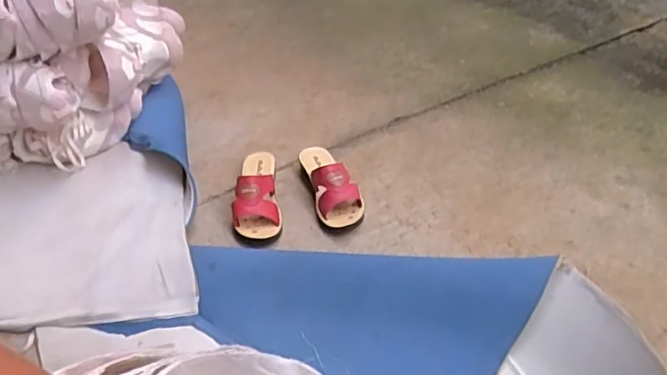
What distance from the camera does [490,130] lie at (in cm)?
128.5

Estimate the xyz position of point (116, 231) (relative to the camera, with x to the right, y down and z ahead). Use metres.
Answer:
(-0.379, 0.077, 1.004)

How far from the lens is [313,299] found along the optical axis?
0.895 meters

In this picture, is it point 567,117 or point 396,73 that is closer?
point 567,117

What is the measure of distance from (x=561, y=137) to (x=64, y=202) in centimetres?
104.2

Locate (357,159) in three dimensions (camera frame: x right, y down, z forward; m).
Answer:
(0.050, -0.058, 1.199)

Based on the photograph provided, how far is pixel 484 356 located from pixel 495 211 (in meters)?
0.364

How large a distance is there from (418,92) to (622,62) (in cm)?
59.9

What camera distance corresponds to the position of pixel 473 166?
119.2 cm

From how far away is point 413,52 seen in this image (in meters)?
1.552

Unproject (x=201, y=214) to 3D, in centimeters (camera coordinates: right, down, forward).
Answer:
(-25.1, 5.1, 109.1)

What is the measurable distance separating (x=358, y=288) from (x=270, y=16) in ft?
3.587

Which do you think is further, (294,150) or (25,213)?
(294,150)

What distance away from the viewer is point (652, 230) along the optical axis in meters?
1.057

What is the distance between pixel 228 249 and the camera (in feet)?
3.157

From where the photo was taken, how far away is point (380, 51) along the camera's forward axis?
1.545 meters

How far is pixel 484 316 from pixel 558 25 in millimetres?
1210

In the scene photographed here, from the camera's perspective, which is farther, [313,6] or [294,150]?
[313,6]

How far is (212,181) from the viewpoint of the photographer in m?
1.145

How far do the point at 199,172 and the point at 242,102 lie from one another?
0.290 m

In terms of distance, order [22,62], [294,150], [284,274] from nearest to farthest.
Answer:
[284,274], [22,62], [294,150]

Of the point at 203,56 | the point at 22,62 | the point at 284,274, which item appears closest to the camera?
the point at 284,274

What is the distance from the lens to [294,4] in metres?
1.777
